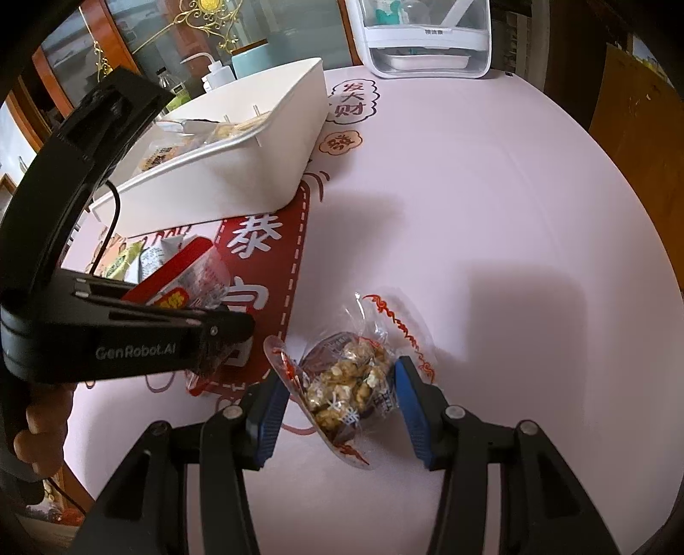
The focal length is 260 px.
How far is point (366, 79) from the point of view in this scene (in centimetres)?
35.9

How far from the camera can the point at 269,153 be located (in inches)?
6.40

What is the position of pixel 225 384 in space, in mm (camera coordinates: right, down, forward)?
(-78, 60, 154)

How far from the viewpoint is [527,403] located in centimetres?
11.2

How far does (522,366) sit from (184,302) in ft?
0.653

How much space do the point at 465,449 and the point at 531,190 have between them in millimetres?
230

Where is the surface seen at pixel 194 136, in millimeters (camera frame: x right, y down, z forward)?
(-176, -188, 232)

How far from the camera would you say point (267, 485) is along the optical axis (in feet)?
0.392

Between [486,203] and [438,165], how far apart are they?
0.198 ft

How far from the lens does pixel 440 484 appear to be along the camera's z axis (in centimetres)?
10.4

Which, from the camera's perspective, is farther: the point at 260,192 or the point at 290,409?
the point at 260,192

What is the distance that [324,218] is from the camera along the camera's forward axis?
202 mm

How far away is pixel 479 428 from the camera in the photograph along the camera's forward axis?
6.5cm

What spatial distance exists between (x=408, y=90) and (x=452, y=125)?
141mm

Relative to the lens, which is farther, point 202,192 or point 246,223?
point 246,223

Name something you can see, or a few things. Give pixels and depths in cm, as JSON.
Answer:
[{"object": "white bin", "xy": [239, 170], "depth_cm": 16.8}, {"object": "nut packet", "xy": [346, 380], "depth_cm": 10.0}]

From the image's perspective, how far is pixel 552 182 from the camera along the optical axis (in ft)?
0.586

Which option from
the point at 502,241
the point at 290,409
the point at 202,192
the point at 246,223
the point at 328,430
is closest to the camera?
the point at 328,430
